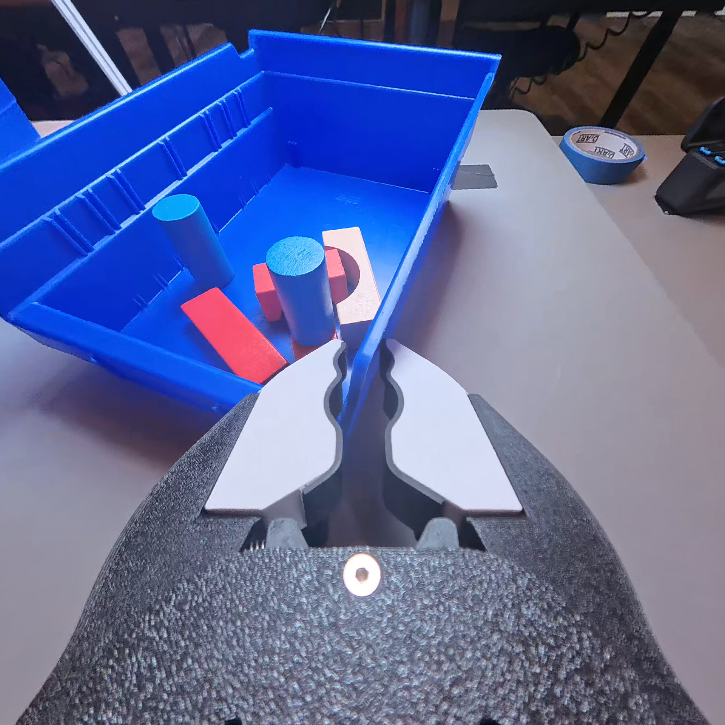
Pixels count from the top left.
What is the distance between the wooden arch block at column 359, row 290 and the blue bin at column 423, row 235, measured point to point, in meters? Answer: Close to 0.065 meters.
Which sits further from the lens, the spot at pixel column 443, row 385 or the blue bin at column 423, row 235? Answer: The blue bin at column 423, row 235.
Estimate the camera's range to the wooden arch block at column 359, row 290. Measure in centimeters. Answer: 19.5 centimeters, roughly.
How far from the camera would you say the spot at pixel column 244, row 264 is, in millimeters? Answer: Close to 253 millimeters.
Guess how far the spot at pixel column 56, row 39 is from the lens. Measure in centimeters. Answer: The depth is 126.4 centimeters.
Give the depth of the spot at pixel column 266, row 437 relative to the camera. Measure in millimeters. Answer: It's 80 millimeters away.
